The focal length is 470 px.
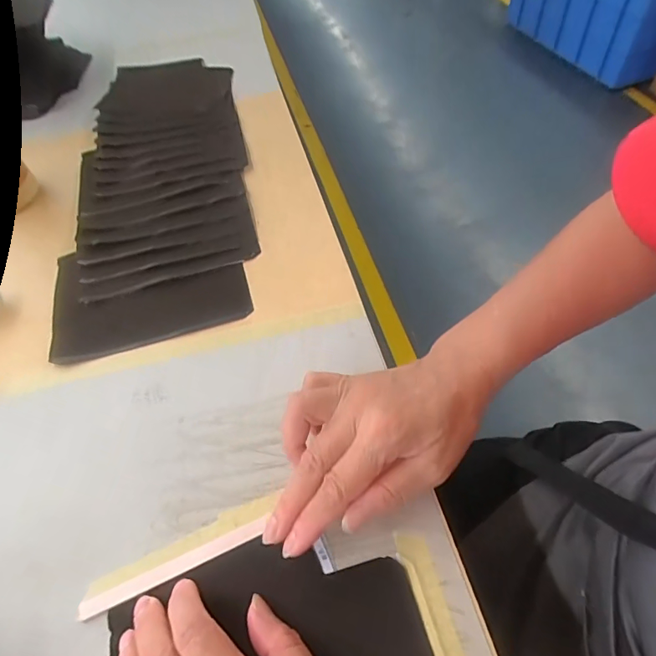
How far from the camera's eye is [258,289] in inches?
16.22

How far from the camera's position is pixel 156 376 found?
0.370 m

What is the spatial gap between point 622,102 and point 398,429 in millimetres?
1939

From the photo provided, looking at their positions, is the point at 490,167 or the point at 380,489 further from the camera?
the point at 490,167

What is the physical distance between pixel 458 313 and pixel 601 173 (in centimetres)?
66.0

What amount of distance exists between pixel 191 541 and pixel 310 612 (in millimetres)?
87

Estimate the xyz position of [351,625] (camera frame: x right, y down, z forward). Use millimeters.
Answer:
(13, 166, 259)

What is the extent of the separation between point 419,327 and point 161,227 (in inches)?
49.37

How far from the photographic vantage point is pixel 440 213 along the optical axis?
1599mm

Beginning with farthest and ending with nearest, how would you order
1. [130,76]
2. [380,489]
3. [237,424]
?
1. [130,76]
2. [237,424]
3. [380,489]

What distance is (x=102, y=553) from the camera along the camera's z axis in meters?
0.294

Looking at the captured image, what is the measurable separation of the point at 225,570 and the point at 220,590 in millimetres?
11

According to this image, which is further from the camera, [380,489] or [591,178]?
[591,178]

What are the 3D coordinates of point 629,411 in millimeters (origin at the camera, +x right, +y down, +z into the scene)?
(718, 198, 1106)

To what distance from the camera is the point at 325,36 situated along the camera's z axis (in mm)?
2287

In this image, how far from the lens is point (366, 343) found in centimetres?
37.2

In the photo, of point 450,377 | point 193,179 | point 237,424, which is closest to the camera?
point 450,377

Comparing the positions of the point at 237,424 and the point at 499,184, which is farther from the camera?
the point at 499,184

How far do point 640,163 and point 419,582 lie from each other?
293mm

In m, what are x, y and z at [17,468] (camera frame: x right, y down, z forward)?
(-0.216, 0.098, 0.324)

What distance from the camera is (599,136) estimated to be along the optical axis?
163.0 cm

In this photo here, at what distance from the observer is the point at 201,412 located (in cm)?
34.9

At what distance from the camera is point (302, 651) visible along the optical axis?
24.4 centimetres
